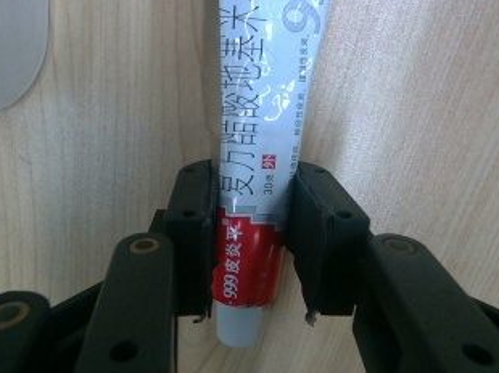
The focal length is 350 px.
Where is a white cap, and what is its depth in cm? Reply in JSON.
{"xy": [239, 320], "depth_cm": 9.0}
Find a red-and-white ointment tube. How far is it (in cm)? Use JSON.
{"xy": [272, 21], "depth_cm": 7.0}
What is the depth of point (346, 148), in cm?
10.4
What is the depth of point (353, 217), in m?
0.07
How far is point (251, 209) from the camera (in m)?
0.08
